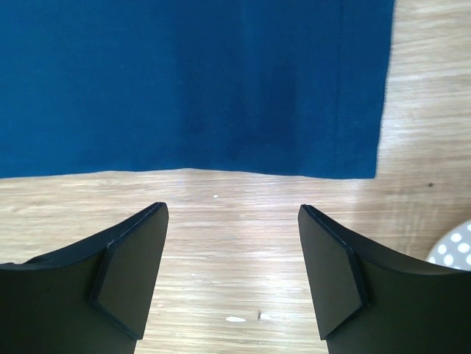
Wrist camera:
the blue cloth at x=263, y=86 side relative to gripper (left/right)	right
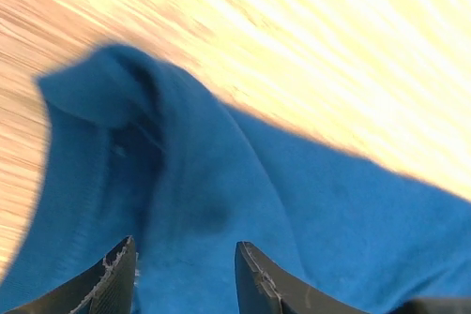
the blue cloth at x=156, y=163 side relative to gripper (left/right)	left
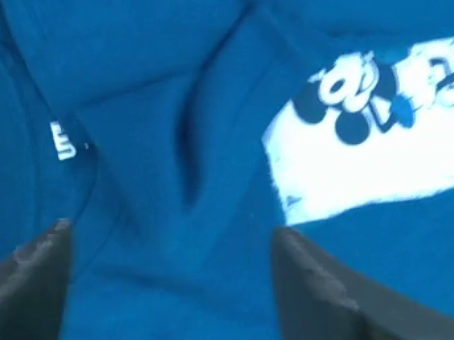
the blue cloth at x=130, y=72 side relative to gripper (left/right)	left
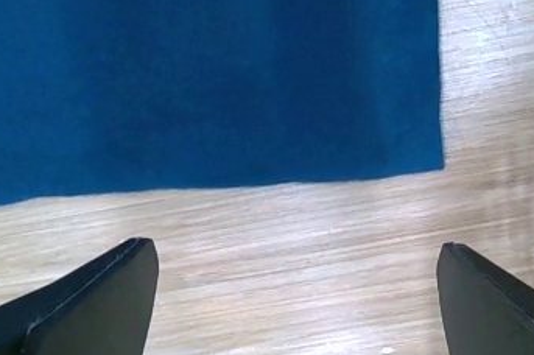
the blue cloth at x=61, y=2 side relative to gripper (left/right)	left
